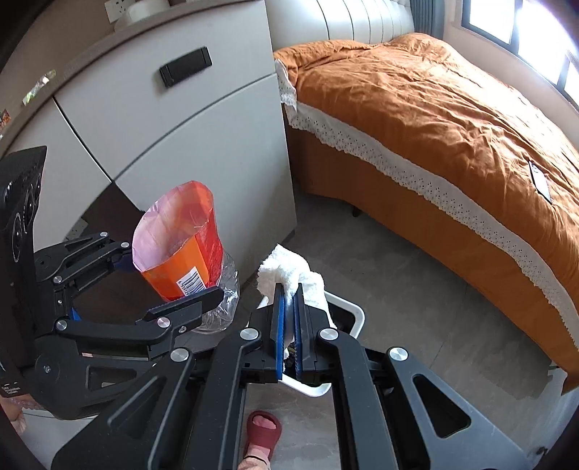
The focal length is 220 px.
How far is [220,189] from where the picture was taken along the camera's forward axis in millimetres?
398

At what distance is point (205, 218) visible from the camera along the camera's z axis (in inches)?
4.96

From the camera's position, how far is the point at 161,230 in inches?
4.75

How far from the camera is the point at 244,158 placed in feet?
1.318

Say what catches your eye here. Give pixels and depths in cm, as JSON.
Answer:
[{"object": "crumpled white paper towel", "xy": [289, 271], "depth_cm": 12.9}]

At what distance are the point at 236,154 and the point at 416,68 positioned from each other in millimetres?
789

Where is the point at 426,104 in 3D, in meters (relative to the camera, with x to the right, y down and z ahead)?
(0.354, -0.342, 0.411)

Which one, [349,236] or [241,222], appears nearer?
[241,222]

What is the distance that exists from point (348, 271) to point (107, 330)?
756mm

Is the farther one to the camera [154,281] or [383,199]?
[383,199]

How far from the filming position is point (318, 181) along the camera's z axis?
734 mm

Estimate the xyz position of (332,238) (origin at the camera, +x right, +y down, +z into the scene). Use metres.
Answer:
(0.167, 0.002, 0.835)

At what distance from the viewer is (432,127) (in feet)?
1.248

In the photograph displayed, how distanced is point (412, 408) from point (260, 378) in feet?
0.156

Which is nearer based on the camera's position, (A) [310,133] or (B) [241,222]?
(B) [241,222]

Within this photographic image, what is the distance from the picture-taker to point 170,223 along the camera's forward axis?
0.410 ft

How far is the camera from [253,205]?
512 mm

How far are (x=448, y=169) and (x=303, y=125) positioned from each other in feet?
1.282
